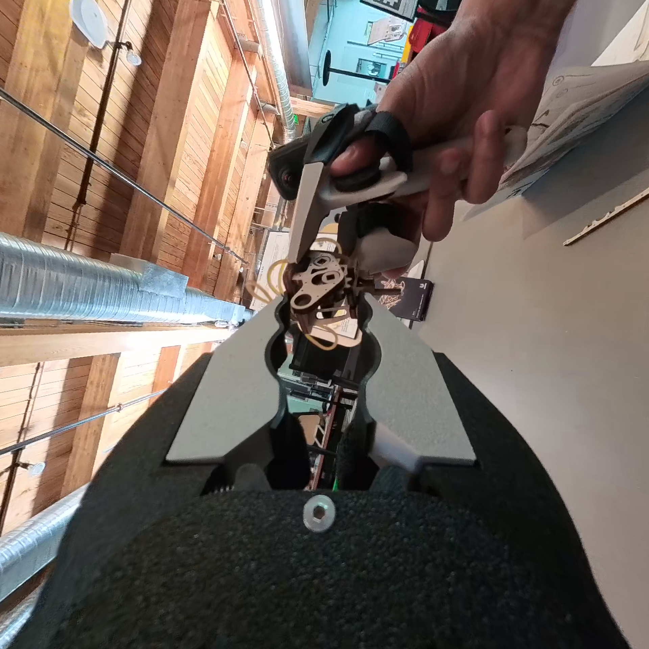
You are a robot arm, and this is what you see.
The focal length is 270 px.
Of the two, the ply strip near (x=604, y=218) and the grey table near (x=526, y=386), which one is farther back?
The more distant is the grey table.
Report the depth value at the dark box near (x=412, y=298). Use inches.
Roughly 24.3 in from the viewpoint.
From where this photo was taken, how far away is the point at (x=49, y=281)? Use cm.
Estimated at 165.6 cm.
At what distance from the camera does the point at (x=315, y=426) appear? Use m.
It's about 2.726 m away.
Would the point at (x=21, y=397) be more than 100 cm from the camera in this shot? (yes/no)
yes
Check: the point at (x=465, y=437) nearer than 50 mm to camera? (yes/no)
no
